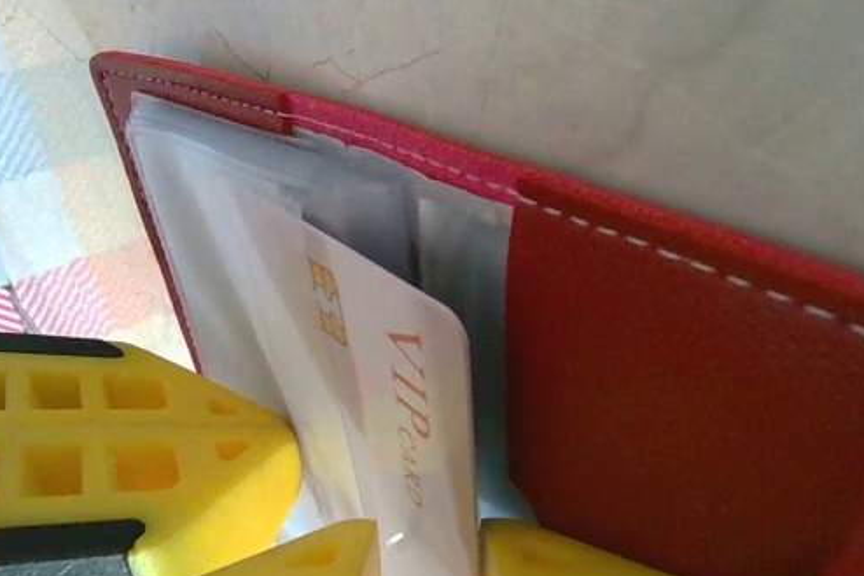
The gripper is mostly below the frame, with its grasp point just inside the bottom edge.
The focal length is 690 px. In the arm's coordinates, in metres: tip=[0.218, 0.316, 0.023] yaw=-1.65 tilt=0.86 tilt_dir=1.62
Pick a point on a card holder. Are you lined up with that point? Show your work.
Card holder: at (745, 415)
Going straight down, the gripper lands at: (429, 552)
Offset right in the image ~ 0.030 m
Offset up in the image ~ 0.039 m
Image right, in the arm's axes = (cos(yaw), sin(yaw)) = (cos(-1.65), sin(-1.65)) = (-0.079, -0.997)
Image up, in the arm's axes = (-sin(yaw), cos(yaw)) = (0.997, -0.079)
Move = offset right * image right + offset up * image up = 0.030 * (-0.079, -0.997) + 0.039 * (0.997, -0.079) = (0.037, -0.033) m
Target = tip + move = (0.218, 0.316) + (0.037, -0.033) = (0.255, 0.283) m
Distance to move = sqrt(0.037**2 + (-0.033)**2) = 0.050 m
Lined up (within 0.02 m)? 0.050 >= 0.02, so no
